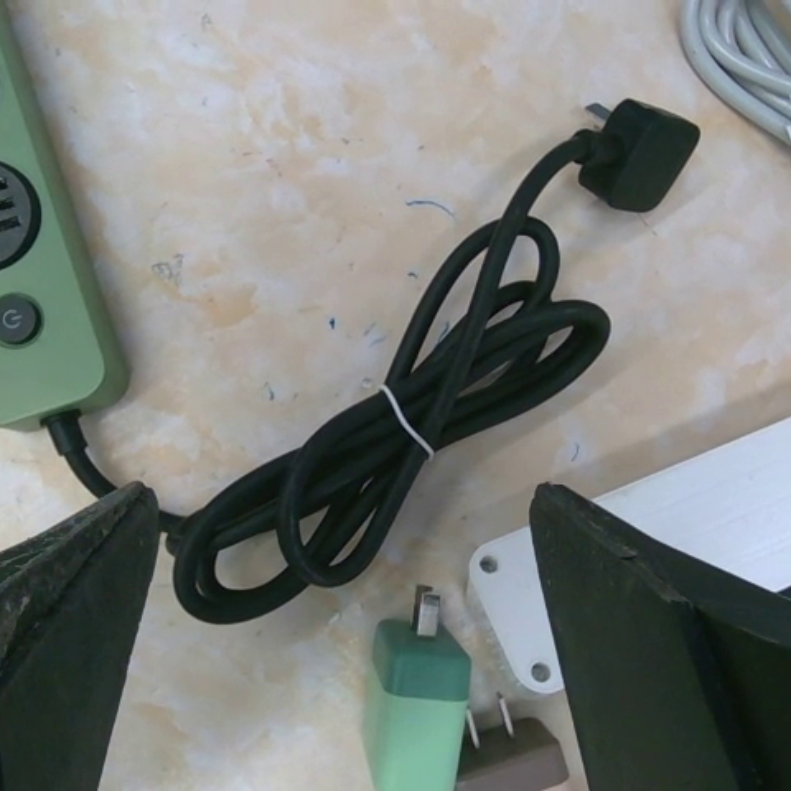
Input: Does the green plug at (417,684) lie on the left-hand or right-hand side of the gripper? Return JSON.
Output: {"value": "right"}
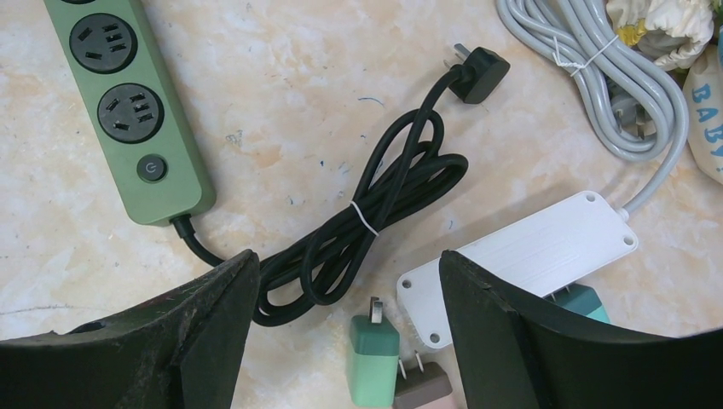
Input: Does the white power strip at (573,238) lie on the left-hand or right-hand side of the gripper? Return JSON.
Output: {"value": "right"}
